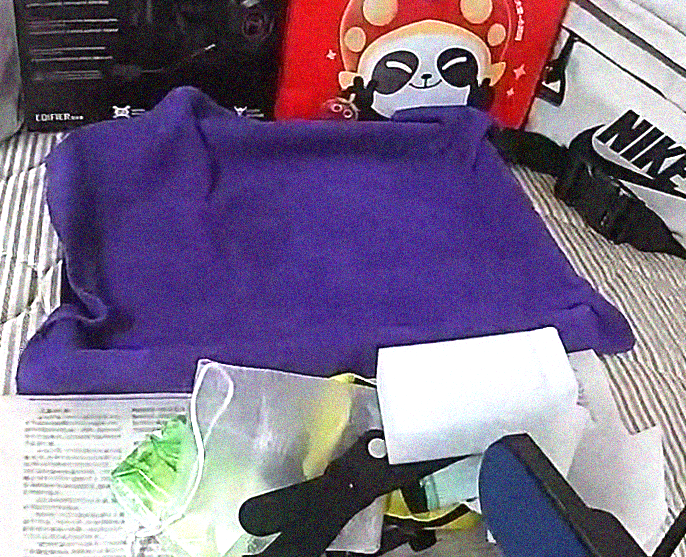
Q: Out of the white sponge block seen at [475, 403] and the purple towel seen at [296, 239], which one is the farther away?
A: It would be the purple towel.
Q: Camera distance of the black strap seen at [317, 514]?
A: About 29.3 cm from the camera.
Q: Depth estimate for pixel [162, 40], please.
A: 45.4 cm, roughly.
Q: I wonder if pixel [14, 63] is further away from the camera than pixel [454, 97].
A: No
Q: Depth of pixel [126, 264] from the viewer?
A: Its depth is about 39.9 cm.
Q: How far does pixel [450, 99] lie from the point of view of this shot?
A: Looks like 53.6 cm.
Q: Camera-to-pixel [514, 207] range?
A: Depth: 48.2 cm.
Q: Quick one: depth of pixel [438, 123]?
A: Roughly 51.8 cm from the viewpoint.
